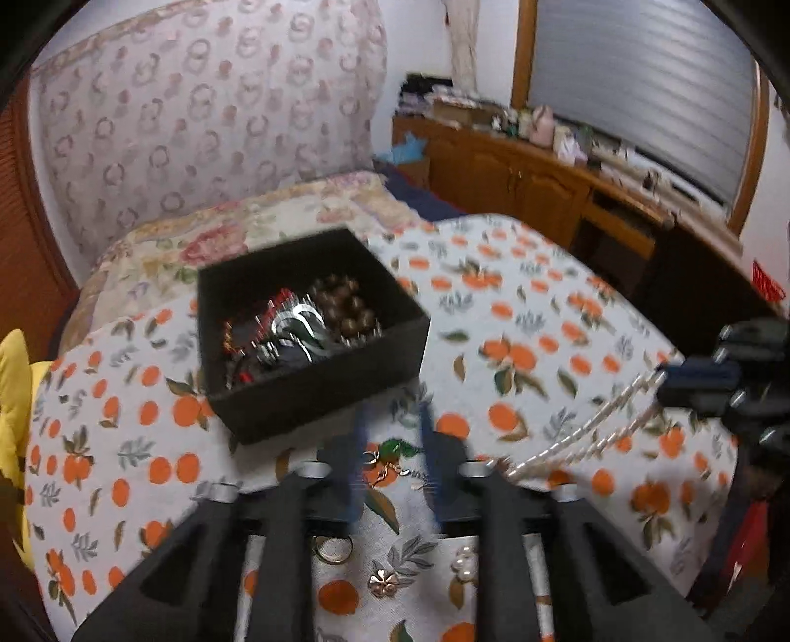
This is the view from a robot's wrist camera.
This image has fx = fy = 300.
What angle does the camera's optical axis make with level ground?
44 degrees
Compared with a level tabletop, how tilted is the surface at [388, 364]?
89 degrees
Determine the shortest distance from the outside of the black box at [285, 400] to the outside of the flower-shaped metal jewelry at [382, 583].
9.6 cm
